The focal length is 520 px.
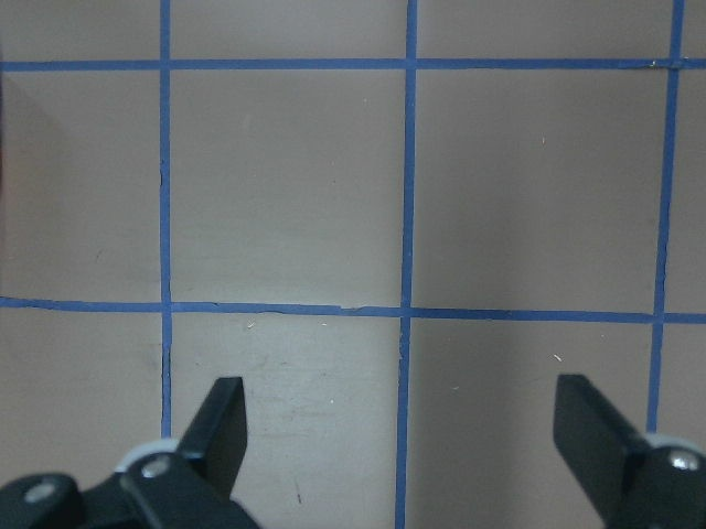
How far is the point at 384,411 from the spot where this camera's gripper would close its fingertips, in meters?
0.37

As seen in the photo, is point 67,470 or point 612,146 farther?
point 67,470

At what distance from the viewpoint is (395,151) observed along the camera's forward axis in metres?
0.50

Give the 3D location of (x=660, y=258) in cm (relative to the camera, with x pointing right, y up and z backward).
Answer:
(28.1, 0.4, -48.6)

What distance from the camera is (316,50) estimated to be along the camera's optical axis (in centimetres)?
49.5

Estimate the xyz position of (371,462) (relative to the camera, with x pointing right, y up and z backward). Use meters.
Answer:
(0.009, -0.199, -0.513)

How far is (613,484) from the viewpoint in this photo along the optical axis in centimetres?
10.9

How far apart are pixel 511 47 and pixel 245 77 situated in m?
0.26

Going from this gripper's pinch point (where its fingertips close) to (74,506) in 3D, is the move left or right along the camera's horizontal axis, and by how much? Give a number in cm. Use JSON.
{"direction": "left", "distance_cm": 6.4}

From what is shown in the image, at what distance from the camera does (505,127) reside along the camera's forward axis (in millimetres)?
489

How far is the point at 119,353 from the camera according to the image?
52.3 centimetres

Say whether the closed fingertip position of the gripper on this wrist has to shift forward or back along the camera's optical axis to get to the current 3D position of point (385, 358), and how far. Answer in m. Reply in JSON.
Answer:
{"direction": "forward", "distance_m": 0.348}

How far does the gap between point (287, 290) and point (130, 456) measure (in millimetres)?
238

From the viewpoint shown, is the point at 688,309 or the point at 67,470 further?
the point at 67,470

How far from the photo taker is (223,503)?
82 mm

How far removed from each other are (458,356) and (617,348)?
0.494 ft

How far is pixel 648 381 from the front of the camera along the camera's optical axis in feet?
1.61

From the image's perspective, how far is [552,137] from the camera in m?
0.49

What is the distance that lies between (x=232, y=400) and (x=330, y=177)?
0.39 metres

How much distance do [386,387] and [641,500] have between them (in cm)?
43.3

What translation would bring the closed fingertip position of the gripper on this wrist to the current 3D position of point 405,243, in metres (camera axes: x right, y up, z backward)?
(0.031, 0.058, -0.341)

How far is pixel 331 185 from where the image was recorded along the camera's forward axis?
50.1cm

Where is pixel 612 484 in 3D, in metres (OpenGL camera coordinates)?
(0.054, -0.047, -0.110)

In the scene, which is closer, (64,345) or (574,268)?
(574,268)

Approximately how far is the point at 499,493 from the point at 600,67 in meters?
0.42
